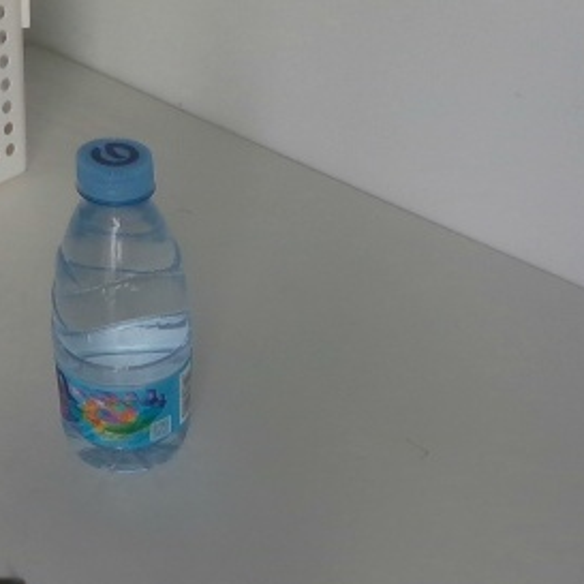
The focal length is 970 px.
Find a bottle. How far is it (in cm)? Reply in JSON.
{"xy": [123, 319], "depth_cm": 42.5}
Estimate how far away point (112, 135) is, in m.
0.769
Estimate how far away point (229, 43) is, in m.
0.752
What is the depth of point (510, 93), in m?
0.624
